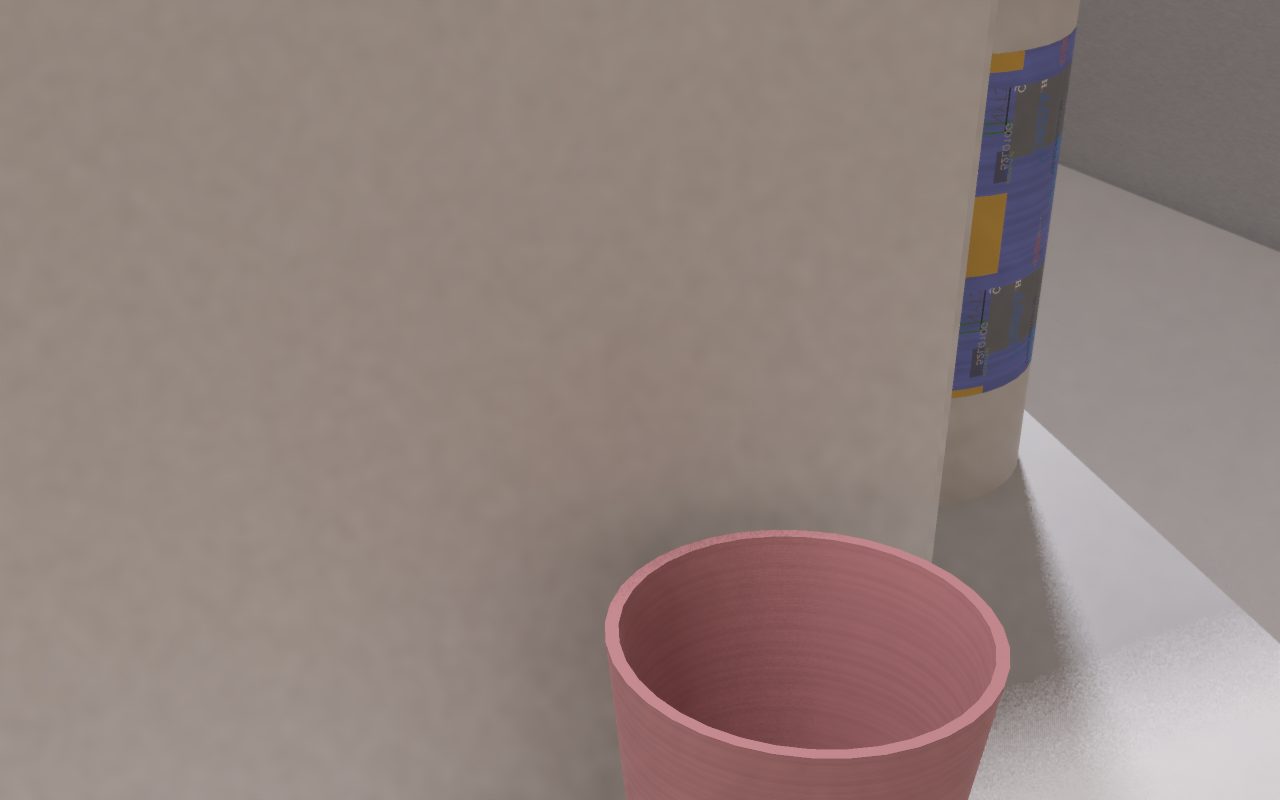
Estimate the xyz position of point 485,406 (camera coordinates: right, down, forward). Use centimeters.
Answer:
(-3.4, 0.1, 48.7)

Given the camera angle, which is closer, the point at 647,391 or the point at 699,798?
the point at 699,798

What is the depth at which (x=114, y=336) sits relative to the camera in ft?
1.417

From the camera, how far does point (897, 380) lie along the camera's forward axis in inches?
21.70

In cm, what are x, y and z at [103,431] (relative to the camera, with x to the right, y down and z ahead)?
(-10.8, 0.6, 44.0)

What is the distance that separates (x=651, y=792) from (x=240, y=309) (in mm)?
135

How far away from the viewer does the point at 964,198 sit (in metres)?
0.536

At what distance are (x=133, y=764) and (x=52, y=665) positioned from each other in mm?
35

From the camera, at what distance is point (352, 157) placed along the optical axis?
17.43 inches

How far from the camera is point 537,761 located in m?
0.542

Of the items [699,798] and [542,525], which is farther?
[542,525]

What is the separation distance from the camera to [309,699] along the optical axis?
496 millimetres

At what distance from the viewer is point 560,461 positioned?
0.505 metres

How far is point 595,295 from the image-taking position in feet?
1.607

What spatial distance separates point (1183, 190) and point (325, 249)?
3.072m

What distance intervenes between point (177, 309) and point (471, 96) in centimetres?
7.4

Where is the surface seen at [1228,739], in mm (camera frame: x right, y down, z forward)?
(164, 95, 610)

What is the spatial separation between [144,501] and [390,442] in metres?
0.056

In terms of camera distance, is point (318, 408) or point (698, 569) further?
point (698, 569)

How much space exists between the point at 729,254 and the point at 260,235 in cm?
11.7

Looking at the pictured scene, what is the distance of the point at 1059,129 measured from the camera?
26.85 inches
